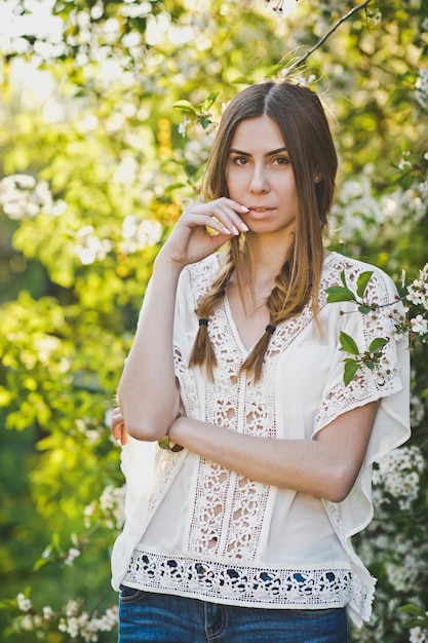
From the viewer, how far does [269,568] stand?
71.1 inches

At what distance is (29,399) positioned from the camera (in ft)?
10.4

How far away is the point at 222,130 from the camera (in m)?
1.98

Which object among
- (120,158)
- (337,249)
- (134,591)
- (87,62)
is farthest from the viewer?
(120,158)

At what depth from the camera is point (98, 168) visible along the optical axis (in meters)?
3.51

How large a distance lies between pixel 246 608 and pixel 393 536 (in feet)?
3.90

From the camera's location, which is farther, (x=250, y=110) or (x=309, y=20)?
(x=309, y=20)

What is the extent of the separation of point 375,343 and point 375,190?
158cm

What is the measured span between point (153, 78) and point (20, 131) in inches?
30.0

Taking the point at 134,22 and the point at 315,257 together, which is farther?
the point at 134,22

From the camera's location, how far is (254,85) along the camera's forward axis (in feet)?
6.52

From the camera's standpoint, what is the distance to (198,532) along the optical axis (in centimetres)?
186

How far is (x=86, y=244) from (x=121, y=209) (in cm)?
39

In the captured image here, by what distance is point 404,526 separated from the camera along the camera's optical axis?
104 inches

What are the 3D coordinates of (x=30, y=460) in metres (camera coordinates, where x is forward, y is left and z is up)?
(7.34, 1.50, -1.14)

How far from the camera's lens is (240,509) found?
1857mm

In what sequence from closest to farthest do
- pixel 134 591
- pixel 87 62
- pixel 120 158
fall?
pixel 134 591
pixel 87 62
pixel 120 158

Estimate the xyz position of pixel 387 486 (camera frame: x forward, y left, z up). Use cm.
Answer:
(240, -46, -44)

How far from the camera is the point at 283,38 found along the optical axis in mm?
3854

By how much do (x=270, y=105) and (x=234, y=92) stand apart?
5.50ft

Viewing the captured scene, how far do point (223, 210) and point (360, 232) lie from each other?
1347 mm

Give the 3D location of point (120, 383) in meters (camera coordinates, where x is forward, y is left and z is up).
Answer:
(1.94, 0.20, -0.13)

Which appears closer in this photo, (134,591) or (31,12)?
(134,591)
